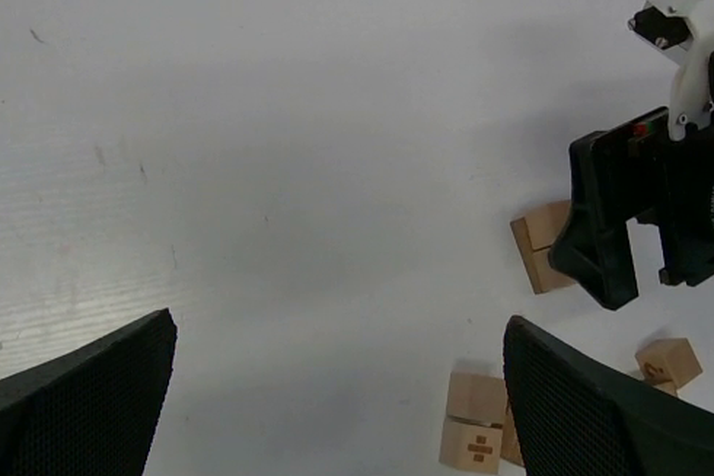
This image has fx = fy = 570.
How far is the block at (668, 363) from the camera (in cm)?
42.5
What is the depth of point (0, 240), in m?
0.34
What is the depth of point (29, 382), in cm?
9.5
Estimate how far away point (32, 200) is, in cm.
34.8
